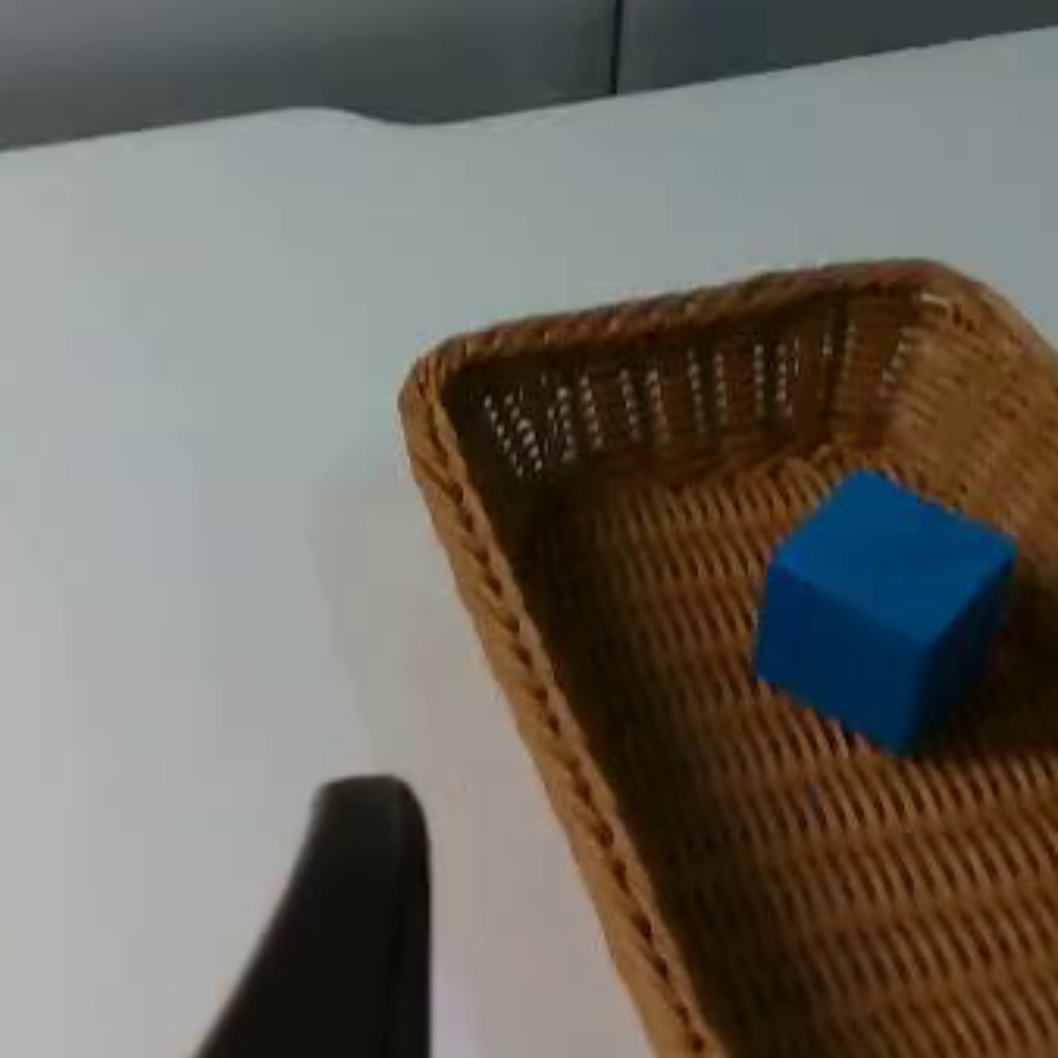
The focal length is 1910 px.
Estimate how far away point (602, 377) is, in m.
0.624
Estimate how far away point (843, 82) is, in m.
0.836
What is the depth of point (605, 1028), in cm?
49.8
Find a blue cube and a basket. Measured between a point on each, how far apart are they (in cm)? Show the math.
Blue cube: pixel (881, 608), depth: about 52.2 cm
Basket: pixel (693, 317), depth: about 62.2 cm
Offset in the image plane: about 8.7 cm
Depth offset = 62.2 - 52.2 = 10.0 cm
Straight-line distance = sqrt(offset in the image plane^2 + depth offset^2) = sqrt(8.7^2 + 10.0^2) = 13.3 cm
